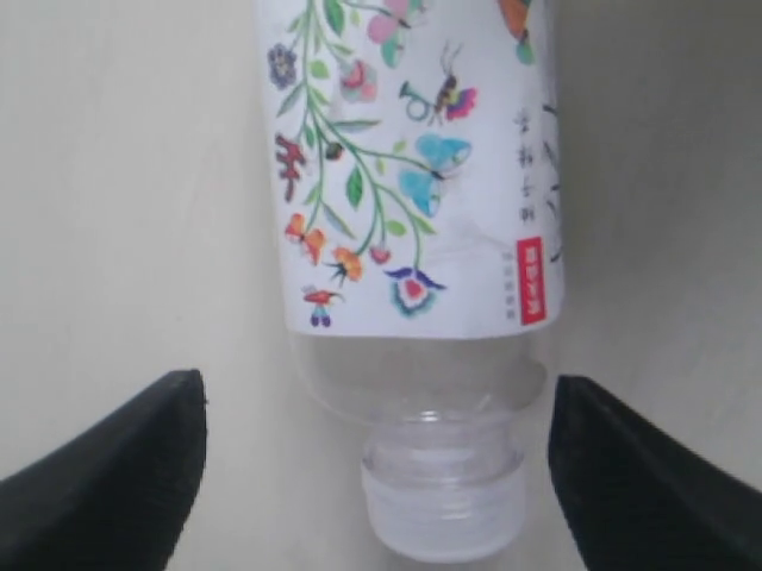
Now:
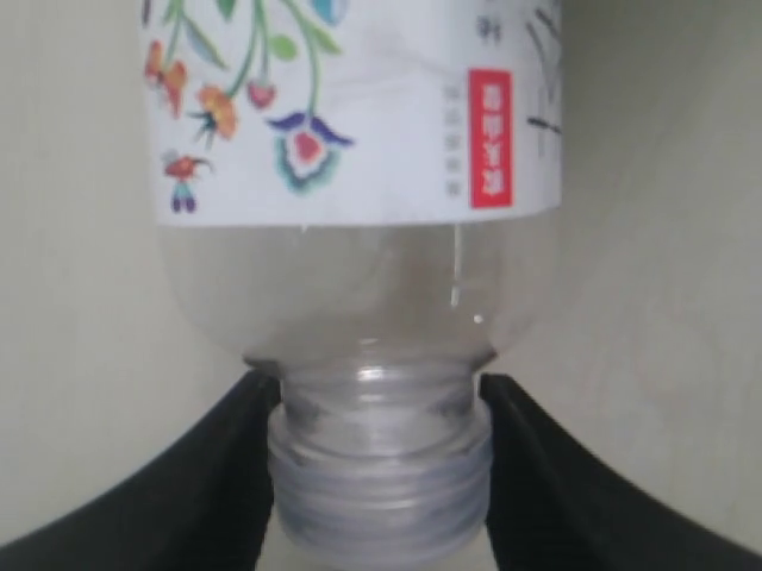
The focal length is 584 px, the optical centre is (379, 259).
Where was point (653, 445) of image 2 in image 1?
out of view
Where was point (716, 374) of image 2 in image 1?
out of view
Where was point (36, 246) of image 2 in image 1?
hidden
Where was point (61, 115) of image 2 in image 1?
[202, 291]
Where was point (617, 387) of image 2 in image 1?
out of view
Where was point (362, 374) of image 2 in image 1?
moved
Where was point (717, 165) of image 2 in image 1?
out of view
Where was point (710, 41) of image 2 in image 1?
out of view
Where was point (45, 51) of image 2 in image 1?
[199, 239]
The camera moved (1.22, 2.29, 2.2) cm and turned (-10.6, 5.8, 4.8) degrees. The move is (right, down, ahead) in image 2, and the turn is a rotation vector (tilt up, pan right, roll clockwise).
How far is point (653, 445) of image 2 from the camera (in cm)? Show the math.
Match in image 1: out of view, so can't triangulate
Depth ≈ 16.1 cm
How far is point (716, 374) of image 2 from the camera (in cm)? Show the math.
Match in image 1: out of view, so can't triangulate
Depth ≈ 15.0 cm
